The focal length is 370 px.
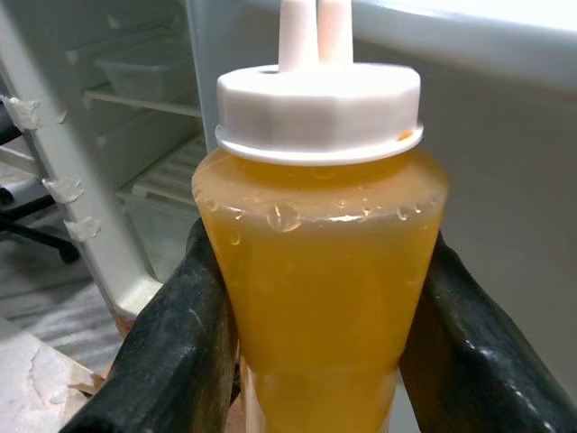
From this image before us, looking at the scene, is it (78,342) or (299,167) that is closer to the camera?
(299,167)

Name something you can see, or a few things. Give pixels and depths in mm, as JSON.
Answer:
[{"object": "white cap", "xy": [317, 107], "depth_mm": 54}]

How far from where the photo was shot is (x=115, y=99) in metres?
0.502

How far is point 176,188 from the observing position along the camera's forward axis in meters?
0.601

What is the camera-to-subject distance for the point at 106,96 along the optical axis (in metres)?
0.506

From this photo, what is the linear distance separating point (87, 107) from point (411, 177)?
595 mm

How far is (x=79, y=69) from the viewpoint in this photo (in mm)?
517

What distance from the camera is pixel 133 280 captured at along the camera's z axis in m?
0.726

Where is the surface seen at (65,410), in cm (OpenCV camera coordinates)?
(-48.5, 43.5, 78.7)

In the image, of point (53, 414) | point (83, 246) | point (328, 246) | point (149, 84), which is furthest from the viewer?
point (53, 414)

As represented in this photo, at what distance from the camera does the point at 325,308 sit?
0.061m

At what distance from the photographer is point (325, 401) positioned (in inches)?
2.90

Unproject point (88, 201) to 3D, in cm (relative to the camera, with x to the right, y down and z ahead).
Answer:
(-32.3, -1.4, 58.6)

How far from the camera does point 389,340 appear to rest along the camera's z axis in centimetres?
6.6

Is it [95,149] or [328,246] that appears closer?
[328,246]

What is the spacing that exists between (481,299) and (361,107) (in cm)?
3.7

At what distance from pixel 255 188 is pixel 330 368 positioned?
0.037 meters

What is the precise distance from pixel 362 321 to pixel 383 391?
0.92 inches
